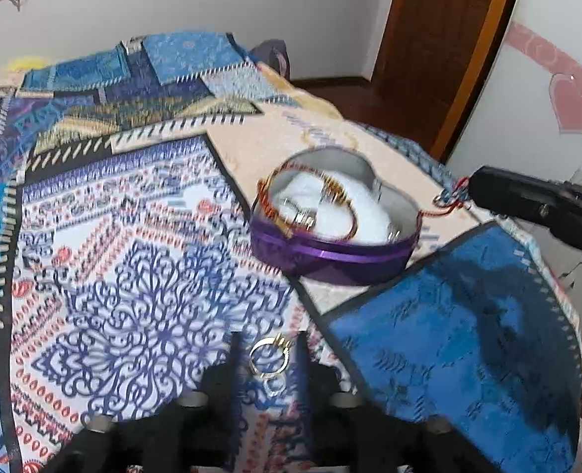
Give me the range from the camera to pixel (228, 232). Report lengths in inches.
7.7 in

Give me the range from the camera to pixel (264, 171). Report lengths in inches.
9.4 in

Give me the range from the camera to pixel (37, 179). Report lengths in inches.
7.3 in

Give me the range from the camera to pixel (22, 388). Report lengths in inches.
3.4 in

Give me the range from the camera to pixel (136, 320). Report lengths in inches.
5.7 in

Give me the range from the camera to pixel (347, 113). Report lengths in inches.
67.4 in

